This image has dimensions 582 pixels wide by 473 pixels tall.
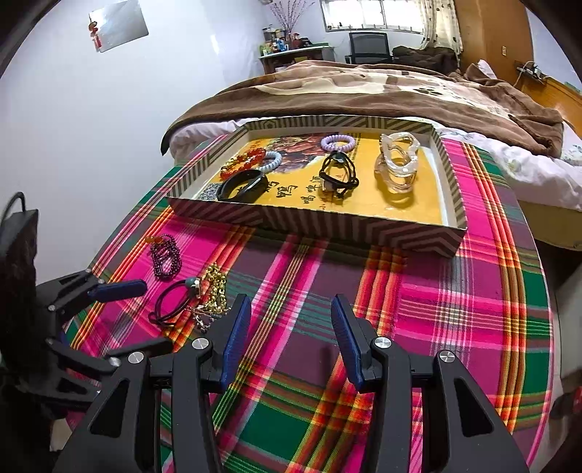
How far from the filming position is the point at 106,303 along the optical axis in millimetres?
198

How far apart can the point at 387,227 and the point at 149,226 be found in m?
0.301

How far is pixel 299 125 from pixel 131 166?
1.263m

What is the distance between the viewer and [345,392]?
11.3 cm

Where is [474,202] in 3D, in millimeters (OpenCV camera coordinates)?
(208, -48, 184)

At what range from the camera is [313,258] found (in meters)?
0.186

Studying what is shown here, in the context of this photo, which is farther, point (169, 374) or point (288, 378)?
point (288, 378)

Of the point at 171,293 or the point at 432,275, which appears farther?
the point at 171,293

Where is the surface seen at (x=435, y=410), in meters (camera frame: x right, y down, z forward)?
(0.049, 0.055, 0.047)

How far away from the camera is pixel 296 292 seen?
16.9 cm

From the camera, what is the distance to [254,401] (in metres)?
0.119

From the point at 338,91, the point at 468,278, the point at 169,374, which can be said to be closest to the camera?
the point at 169,374

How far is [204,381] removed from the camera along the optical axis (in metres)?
0.062

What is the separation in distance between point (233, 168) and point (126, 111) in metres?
1.280

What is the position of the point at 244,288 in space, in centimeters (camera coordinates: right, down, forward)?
(-3.7, 3.6, 18.0)

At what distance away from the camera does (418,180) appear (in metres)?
0.220

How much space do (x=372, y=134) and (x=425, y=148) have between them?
0.086 metres

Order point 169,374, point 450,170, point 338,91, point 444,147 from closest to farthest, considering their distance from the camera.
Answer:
1. point 169,374
2. point 450,170
3. point 444,147
4. point 338,91

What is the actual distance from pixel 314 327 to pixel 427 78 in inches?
66.83

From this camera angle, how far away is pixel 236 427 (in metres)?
0.107

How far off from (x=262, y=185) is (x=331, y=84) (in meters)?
0.815

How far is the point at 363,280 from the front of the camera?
0.162 meters
